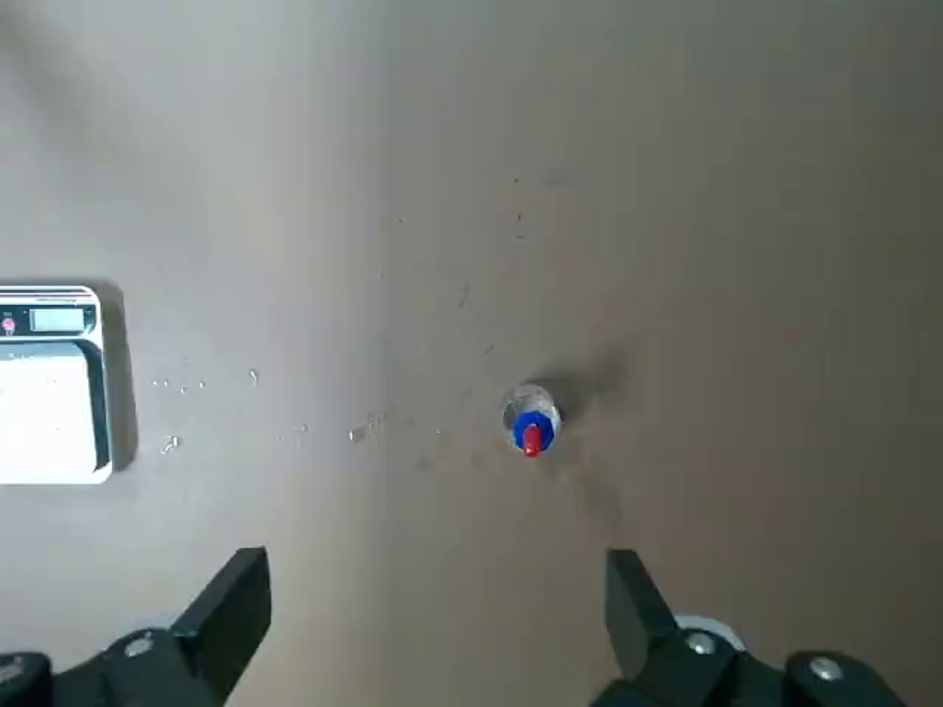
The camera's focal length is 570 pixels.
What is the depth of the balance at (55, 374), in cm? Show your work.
Physical size ≈ 20.3 cm
Edges: (55, 286), (55, 483)
Size in pixels = 483 − 286 = 197 px
Distance from the camera = focal length × physical size ÷ size in pixels = 570 × 20.3 ÷ 197 = 58.7 cm
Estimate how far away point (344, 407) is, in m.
0.59
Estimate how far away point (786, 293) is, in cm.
57.0
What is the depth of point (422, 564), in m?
0.61
